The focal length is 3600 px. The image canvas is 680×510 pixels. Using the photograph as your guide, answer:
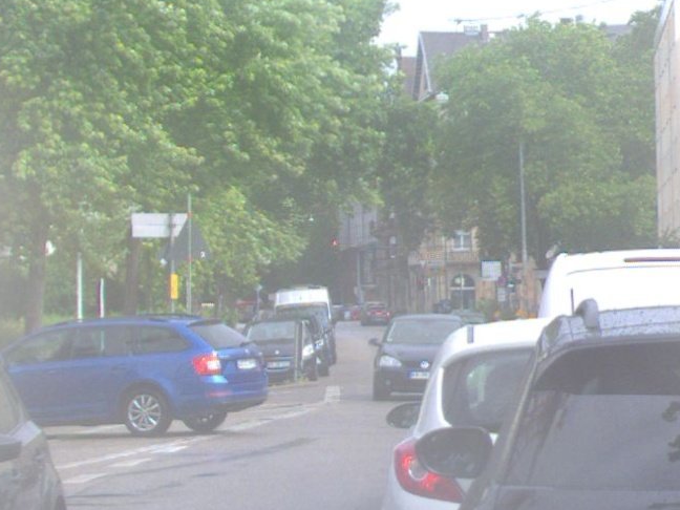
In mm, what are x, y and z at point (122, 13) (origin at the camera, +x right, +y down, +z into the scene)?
(-3847, -4254, 64331)

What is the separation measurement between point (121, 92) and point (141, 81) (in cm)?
41

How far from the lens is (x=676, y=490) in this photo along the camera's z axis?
7.90m

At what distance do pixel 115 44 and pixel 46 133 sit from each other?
2172mm

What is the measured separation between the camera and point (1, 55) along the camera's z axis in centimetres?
6579

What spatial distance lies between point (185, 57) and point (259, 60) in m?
2.62

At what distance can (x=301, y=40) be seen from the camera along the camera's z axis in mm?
66570

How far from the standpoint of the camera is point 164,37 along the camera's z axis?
212 feet

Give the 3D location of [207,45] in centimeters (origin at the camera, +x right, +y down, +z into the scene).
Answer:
(-243, -381, 6645)

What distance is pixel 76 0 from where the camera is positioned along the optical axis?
65181mm

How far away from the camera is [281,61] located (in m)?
66.3

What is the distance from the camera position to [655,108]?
52.6 ft

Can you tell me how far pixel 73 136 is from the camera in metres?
64.7

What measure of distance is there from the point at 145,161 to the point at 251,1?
4.34 m

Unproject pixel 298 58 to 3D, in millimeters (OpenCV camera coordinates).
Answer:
(-759, -3585, 66325)

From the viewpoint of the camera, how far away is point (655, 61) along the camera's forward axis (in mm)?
15785
